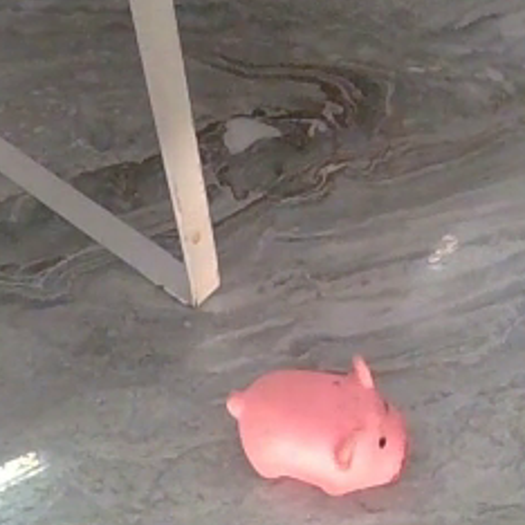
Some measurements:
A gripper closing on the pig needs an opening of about 1.7 in.
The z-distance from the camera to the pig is 9.2 in.
